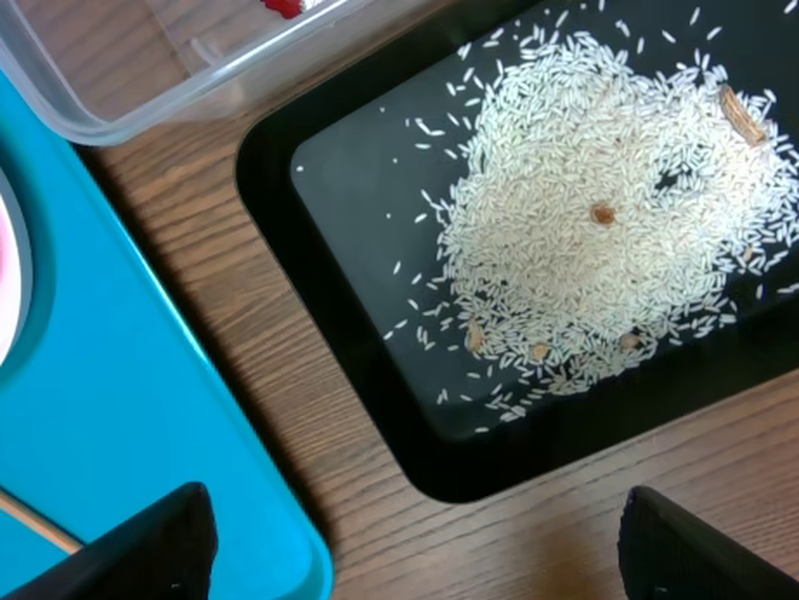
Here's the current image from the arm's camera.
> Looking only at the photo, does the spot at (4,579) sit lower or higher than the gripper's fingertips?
Lower
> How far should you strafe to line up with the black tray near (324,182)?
Left by 43 millimetres
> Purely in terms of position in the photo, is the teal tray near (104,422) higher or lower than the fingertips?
Higher
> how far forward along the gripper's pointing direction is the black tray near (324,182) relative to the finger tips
190 millimetres
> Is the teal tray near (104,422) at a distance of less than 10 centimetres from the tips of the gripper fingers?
No
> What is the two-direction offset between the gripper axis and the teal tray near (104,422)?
Left by 170 millimetres; down by 111 millimetres
